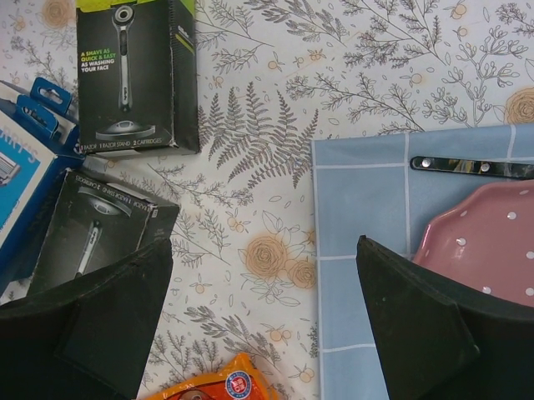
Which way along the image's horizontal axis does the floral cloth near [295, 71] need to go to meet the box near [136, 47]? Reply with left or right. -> Left.
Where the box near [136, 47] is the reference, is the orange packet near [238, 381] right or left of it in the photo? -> Right.
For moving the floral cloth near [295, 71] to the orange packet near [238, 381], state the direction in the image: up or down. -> Down.
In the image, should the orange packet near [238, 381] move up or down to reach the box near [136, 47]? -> Up.
